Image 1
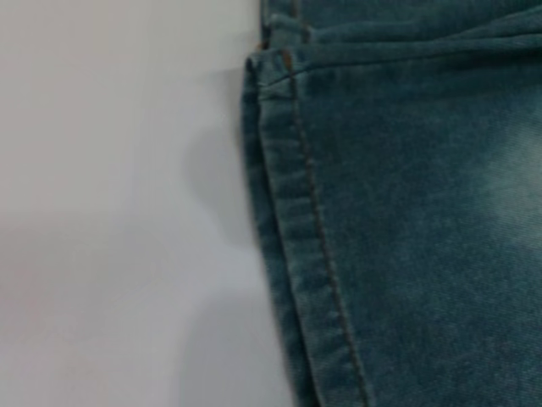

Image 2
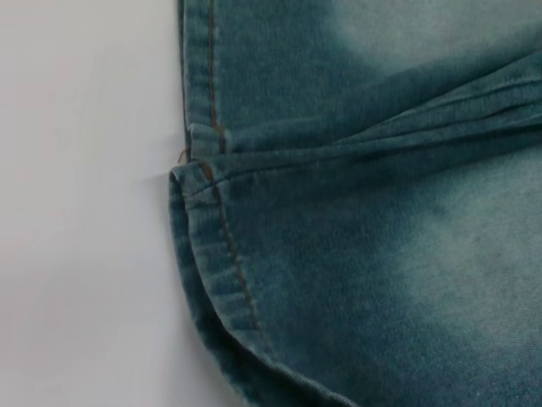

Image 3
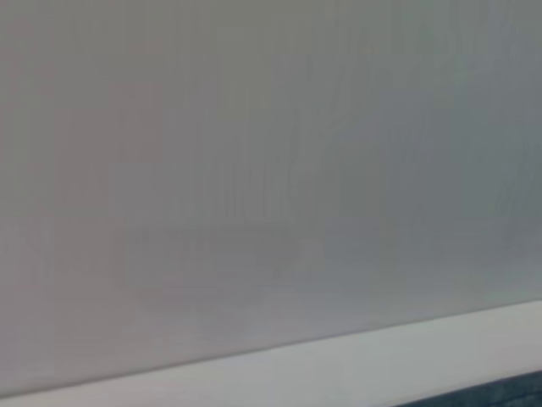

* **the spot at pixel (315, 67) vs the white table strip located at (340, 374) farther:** white table strip located at (340, 374)
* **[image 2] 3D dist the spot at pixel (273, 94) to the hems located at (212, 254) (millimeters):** 92
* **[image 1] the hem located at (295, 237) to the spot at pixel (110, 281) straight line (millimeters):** 77
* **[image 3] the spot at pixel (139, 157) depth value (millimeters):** 239
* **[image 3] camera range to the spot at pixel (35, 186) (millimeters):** 233
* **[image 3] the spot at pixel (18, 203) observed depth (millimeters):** 235
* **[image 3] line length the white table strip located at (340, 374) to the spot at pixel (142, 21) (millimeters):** 249
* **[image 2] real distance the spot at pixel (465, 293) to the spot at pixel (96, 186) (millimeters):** 183
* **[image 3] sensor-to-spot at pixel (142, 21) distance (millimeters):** 204
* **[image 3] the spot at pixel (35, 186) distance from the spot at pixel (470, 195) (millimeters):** 243
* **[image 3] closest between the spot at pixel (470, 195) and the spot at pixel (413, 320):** spot at pixel (470, 195)
